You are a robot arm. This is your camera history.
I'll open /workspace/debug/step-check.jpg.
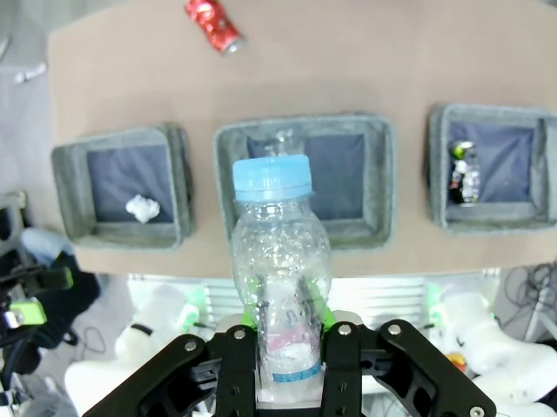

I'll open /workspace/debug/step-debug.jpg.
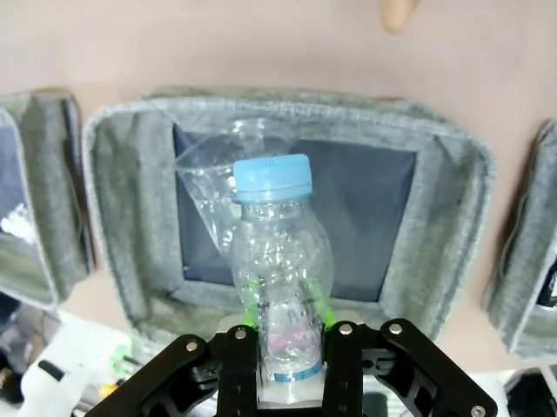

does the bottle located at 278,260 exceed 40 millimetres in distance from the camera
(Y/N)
Y.
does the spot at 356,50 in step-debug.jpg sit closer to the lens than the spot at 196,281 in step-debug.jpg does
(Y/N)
Y.
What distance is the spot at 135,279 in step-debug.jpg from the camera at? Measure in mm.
~273 millimetres.
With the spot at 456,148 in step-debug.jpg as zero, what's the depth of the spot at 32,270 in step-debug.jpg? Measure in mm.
~127 millimetres.
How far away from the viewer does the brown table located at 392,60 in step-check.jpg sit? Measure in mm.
~489 millimetres.
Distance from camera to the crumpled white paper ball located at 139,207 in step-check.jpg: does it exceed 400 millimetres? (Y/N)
Y.
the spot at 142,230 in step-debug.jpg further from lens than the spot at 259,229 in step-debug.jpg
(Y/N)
Y.
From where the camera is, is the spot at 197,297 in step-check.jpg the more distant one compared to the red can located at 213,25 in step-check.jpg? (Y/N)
Y.
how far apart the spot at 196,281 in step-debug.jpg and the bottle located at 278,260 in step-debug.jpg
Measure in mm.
~244 millimetres.
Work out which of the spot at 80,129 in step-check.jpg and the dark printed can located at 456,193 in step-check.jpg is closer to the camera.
The dark printed can located at 456,193 in step-check.jpg.
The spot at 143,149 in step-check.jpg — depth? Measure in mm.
~584 millimetres.
